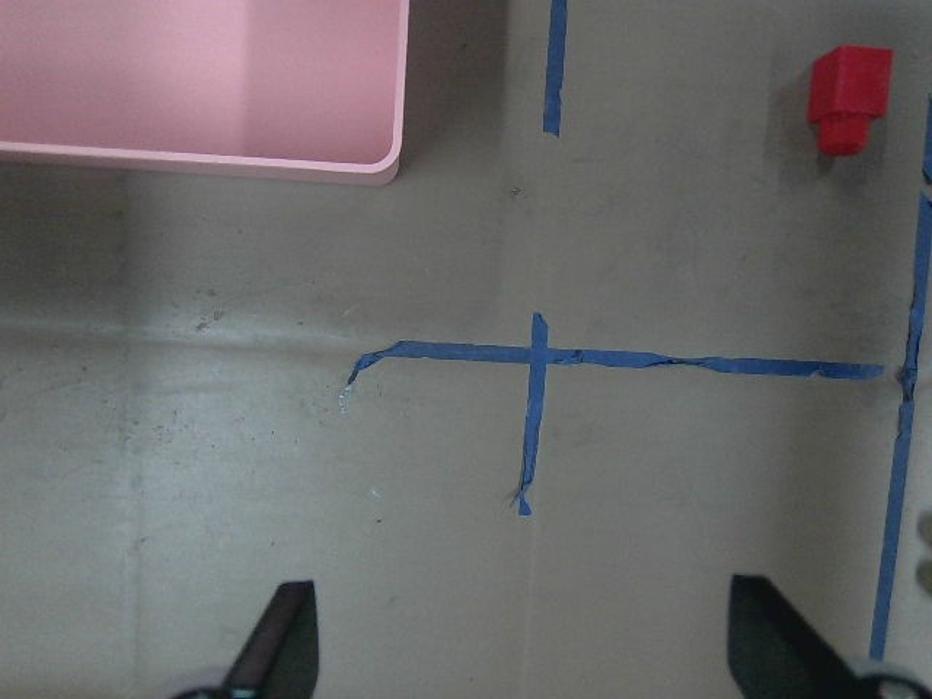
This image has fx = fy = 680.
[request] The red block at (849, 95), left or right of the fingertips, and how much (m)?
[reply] 0.202m to the right
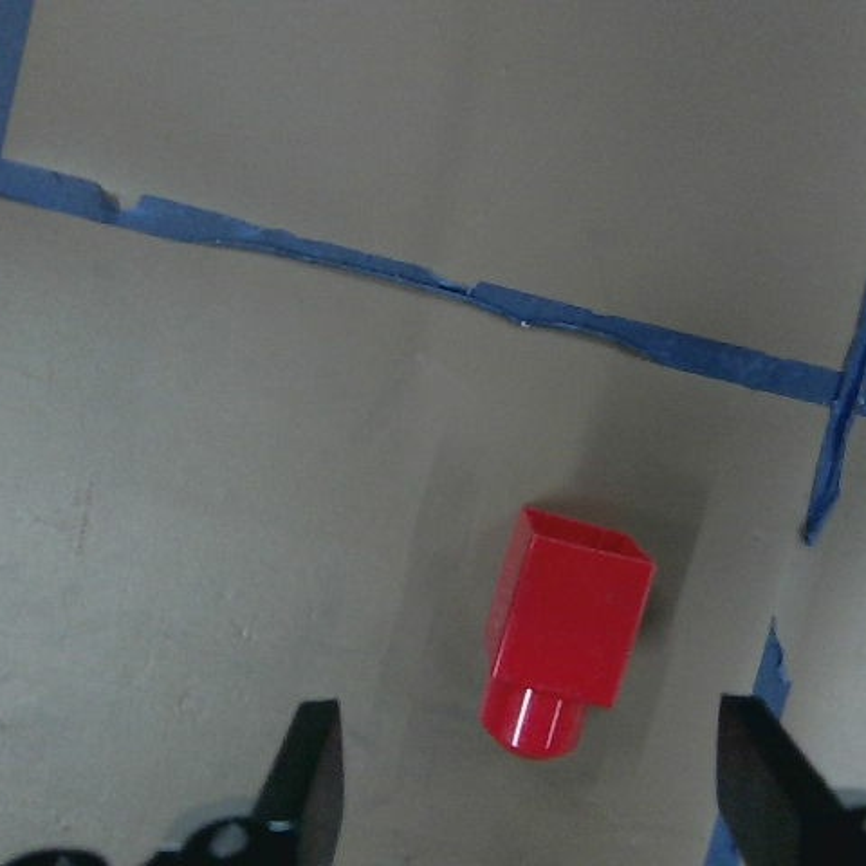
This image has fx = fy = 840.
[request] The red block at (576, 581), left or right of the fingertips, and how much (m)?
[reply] 0.014m to the right
